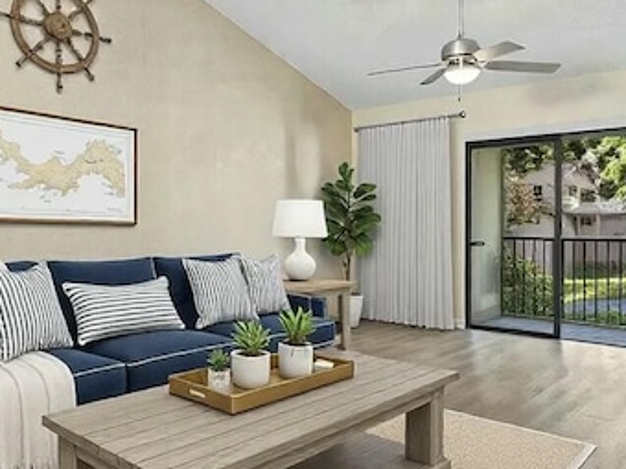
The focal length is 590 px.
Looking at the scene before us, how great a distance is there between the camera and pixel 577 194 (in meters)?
7.19

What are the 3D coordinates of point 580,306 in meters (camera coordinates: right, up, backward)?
(2.89, -0.79, -6.97)

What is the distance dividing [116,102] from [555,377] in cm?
356

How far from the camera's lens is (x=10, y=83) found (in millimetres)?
3356

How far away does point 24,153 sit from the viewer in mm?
3430

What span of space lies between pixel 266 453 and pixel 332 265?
472 cm

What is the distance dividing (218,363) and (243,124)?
3.37 meters

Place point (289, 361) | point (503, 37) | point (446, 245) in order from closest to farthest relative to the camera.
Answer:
point (289, 361) < point (503, 37) < point (446, 245)

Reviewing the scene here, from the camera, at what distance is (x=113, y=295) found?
9.62ft

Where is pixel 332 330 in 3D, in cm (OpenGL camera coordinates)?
(10, -60, -372)

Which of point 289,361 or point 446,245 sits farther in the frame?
point 446,245

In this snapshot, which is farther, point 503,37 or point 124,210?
point 503,37

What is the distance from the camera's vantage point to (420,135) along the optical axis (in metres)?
6.05

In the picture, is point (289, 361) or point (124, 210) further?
point (124, 210)

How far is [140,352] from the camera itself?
263 cm

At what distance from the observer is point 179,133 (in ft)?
14.6

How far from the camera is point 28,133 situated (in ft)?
11.3

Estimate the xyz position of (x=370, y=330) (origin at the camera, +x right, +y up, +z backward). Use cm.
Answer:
(54, -94, -592)

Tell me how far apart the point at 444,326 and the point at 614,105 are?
7.90ft

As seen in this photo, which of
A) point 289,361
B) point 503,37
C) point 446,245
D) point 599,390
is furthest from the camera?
point 446,245

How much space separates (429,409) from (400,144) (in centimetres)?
412

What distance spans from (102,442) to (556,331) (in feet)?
16.3

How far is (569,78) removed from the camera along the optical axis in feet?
17.7
